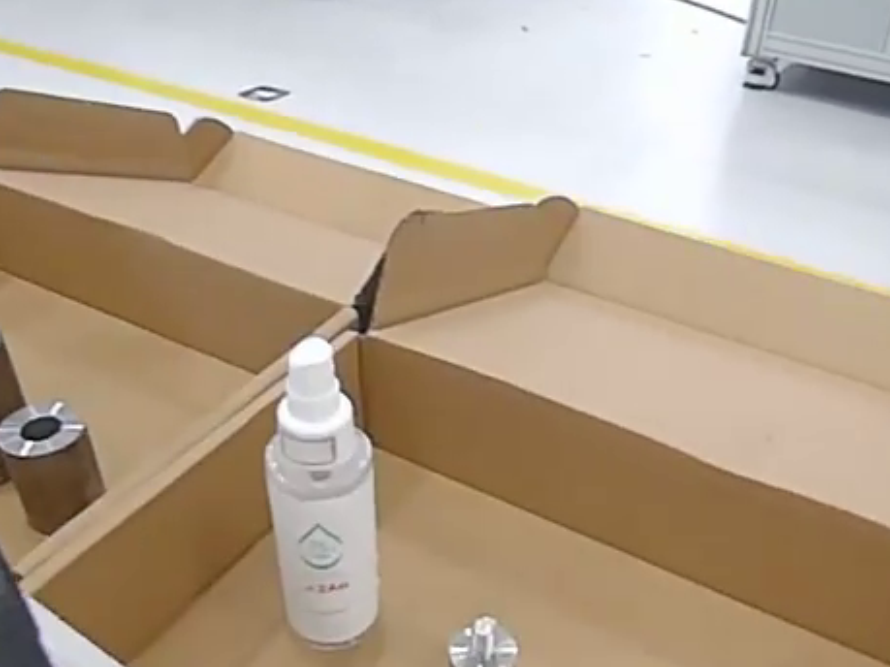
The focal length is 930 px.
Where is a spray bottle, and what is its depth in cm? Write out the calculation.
Position in the image: (322, 524)
Opposite edges: (268, 497), (374, 489)
Size in the image = √((374 - 268)² + (497 - 489)²) = 106 px
Actual size ≈ 3.9 cm
Depth = focal length × actual size / size in the image = 930 × 3.9 / 106 = 34.2 cm
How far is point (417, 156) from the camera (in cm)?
223.7
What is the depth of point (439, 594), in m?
0.42
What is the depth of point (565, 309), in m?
0.56
